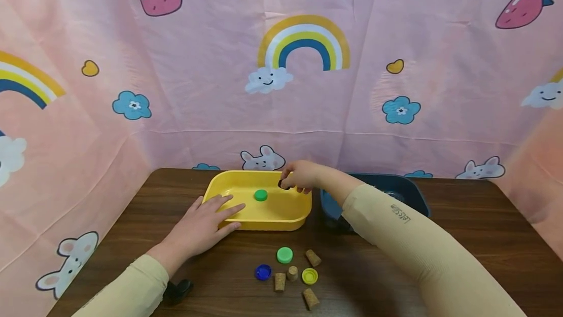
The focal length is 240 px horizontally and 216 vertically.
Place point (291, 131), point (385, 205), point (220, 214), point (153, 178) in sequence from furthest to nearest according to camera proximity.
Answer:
1. point (153, 178)
2. point (291, 131)
3. point (220, 214)
4. point (385, 205)

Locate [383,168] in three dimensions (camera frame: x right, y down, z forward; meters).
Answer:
(0.290, 0.030, 0.672)

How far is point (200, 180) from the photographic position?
0.720 meters

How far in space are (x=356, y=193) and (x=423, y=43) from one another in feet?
1.147

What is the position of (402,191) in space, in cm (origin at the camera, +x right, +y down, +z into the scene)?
(30.7, 9.4, 60.2)

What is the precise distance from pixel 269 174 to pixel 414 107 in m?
0.406

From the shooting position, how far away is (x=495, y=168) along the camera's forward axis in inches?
25.68

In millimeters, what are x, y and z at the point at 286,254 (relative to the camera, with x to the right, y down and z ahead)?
(12, 219, 503)

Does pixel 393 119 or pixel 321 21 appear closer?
pixel 321 21

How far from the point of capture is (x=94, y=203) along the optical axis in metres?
0.515

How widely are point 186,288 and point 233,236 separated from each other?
0.137 metres

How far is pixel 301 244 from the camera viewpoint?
53.2cm

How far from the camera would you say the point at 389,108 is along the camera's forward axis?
545 millimetres

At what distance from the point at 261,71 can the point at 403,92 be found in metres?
0.314

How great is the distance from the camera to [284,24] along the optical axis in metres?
0.448

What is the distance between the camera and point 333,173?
43.0 cm

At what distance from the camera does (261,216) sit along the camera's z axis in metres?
0.610

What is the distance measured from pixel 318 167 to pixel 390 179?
0.271 meters

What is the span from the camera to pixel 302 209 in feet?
2.079

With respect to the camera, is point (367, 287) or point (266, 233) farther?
point (266, 233)

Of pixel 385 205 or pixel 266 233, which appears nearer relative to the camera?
pixel 385 205

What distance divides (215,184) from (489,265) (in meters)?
0.633

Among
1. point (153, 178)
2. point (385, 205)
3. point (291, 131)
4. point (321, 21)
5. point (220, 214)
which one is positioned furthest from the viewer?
point (153, 178)
